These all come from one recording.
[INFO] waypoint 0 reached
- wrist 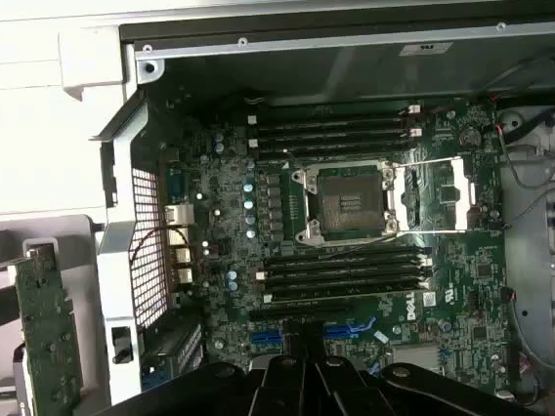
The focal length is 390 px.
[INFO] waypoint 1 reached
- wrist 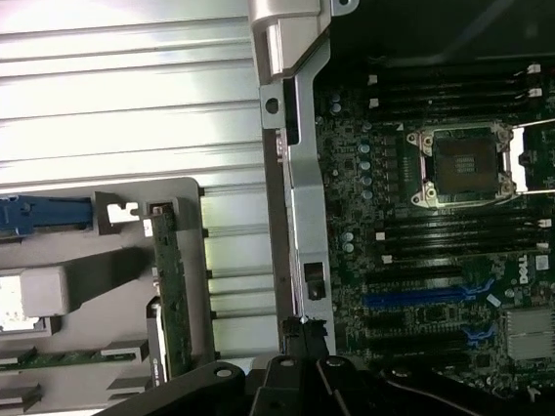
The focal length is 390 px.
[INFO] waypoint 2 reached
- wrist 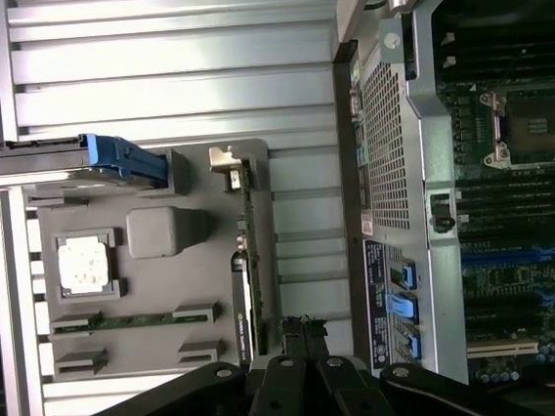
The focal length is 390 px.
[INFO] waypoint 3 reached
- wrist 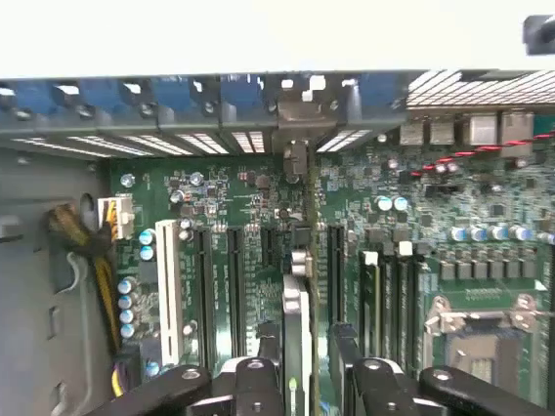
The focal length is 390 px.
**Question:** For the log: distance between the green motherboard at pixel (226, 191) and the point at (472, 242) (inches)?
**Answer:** About 6.2 in.

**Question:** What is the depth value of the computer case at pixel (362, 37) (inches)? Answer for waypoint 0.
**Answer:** About 8.1 in.

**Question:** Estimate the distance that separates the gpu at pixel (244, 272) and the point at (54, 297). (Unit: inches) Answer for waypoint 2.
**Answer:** About 8.0 in.

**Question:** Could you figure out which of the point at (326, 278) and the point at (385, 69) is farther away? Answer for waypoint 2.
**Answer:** The point at (326, 278).

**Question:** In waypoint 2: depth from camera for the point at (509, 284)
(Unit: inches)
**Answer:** About 13.6 in.

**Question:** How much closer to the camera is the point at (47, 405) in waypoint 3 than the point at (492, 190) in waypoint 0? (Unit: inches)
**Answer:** 7.1 in.

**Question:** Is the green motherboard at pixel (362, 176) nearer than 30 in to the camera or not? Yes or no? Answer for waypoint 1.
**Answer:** Yes.

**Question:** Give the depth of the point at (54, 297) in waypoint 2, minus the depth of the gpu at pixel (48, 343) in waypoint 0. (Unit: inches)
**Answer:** 2.0 in.

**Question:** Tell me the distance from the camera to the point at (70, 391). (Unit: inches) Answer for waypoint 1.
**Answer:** About 14.3 in.

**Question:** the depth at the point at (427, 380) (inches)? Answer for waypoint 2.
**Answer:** About 3.8 in.

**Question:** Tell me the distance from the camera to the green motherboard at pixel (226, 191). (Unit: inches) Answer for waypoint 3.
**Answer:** About 9.4 in.

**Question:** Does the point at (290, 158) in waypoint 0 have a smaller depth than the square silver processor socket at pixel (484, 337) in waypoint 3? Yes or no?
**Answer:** No.

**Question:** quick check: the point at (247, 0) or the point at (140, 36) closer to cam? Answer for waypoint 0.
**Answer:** The point at (140, 36).

